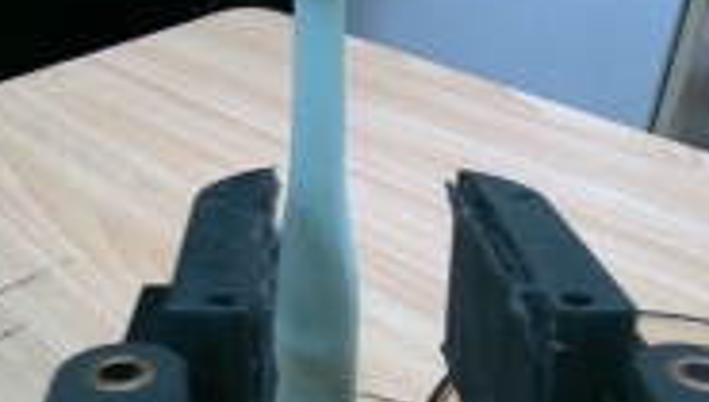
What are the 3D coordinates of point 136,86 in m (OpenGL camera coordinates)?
(-0.116, 0.061, -0.433)

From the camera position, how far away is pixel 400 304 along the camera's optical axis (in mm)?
292

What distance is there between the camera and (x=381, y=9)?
1.711m

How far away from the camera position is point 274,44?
50.0cm

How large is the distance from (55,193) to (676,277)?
0.805 ft

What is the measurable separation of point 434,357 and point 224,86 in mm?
226

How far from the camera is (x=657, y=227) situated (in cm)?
35.2

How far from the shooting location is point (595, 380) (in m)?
0.074

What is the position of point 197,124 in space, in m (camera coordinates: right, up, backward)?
(-0.077, 0.037, -0.400)

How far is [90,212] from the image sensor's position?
0.325m

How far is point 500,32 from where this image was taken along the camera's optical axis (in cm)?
160.0

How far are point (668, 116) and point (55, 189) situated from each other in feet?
4.477

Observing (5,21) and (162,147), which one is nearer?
(162,147)

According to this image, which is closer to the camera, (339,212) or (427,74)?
(339,212)

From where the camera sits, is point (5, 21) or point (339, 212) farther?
point (5, 21)

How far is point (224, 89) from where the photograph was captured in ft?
1.439

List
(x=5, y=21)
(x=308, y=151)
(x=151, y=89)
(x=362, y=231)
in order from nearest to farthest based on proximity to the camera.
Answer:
(x=308, y=151), (x=362, y=231), (x=151, y=89), (x=5, y=21)

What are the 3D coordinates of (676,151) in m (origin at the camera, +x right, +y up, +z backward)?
(0.156, 0.025, -0.417)

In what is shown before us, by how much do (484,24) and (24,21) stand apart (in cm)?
85.7

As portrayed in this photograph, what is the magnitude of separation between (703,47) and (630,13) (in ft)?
0.482

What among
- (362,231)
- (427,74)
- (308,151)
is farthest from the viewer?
(427,74)

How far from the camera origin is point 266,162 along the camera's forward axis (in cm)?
37.3

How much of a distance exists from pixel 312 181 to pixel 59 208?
0.864ft
